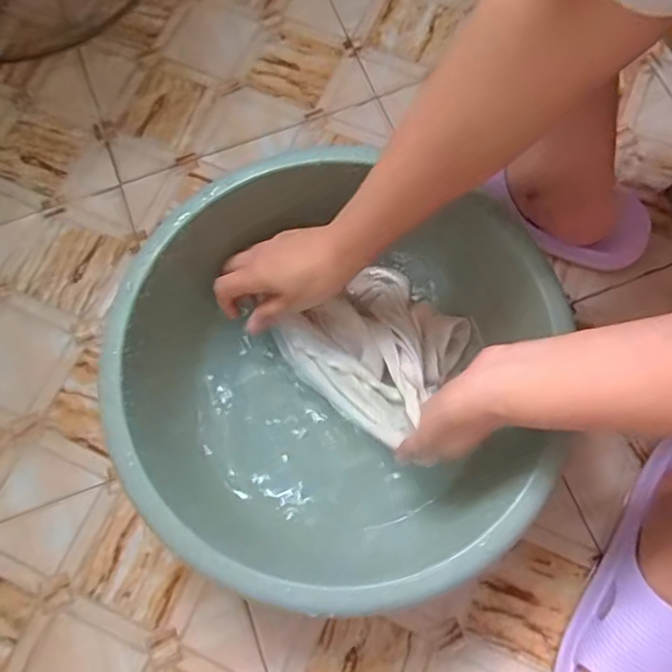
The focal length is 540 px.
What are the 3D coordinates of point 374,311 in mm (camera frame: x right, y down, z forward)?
(37, -23, 515)

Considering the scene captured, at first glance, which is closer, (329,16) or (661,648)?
(661,648)

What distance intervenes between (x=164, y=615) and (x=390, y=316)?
0.326m

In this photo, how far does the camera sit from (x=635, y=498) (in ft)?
1.514

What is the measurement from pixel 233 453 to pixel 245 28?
490 mm

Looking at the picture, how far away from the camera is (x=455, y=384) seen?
1.181 feet

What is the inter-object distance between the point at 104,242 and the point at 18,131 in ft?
0.588

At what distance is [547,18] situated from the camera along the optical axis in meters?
0.274

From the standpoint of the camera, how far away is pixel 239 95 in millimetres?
618

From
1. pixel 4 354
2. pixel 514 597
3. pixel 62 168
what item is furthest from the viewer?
pixel 62 168

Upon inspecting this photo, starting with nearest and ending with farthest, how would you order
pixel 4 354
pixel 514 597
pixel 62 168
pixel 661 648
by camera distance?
1. pixel 661 648
2. pixel 514 597
3. pixel 4 354
4. pixel 62 168

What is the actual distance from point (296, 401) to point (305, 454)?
0.157 ft

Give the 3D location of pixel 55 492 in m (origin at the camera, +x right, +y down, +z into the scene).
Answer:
(-0.253, 0.141, 0.492)

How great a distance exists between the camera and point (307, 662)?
17.64 inches

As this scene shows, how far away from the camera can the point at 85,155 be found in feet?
1.972

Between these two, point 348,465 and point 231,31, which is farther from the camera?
point 231,31

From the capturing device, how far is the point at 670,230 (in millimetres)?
551

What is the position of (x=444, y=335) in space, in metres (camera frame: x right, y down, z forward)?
(0.100, -0.001, 0.494)

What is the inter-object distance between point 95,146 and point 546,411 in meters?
0.550

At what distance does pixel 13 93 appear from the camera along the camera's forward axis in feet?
2.054

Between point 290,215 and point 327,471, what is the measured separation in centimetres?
22.6

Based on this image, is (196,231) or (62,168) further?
(62,168)

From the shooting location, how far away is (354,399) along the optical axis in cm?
48.4
